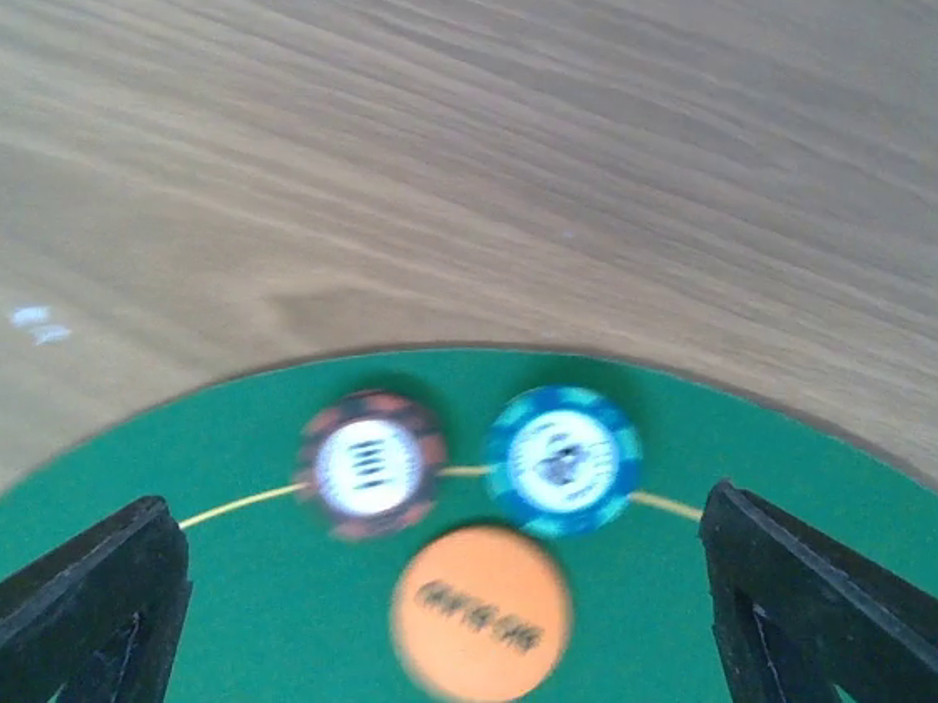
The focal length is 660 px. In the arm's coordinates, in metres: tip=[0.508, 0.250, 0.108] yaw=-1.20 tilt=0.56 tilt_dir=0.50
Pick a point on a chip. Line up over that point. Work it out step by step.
Chip: at (563, 445)
Spot straight below the gripper: (472, 448)
Error right in the picture ≈ 0.025 m
Error up in the picture ≈ 0.003 m
Picture right, in the arm's axes = (cos(yaw), sin(yaw)) = (cos(-1.20), sin(-1.20)) = (0.362, -0.932)
Picture up, in the arm's axes = (-sin(yaw), cos(yaw)) = (0.932, 0.362)
Move = error right × picture right + error up × picture up = 0.025 × (0.362, -0.932) + 0.003 × (0.932, 0.362) = (0.012, -0.022) m
Target = tip + move = (0.508, 0.250) + (0.012, -0.022) = (0.520, 0.228) m
Length of the move = √(0.012² + (-0.022)²) = 0.025 m
Lined up to begin with (within 0.02 m)? 0.025 ≥ 0.02, so no
